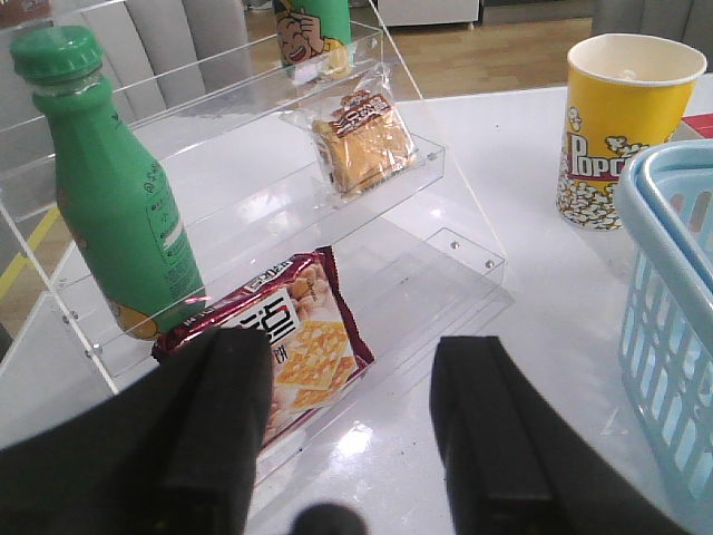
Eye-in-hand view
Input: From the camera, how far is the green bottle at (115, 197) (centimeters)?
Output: Maybe 32.1 cm.
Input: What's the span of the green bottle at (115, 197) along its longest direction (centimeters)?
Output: 19.5 cm or so.
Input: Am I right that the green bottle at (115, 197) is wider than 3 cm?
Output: yes
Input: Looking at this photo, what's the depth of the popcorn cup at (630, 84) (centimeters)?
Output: I'd say 48.2 cm.
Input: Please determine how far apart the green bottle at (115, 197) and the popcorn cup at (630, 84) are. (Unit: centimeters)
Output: 42.7 cm or so.
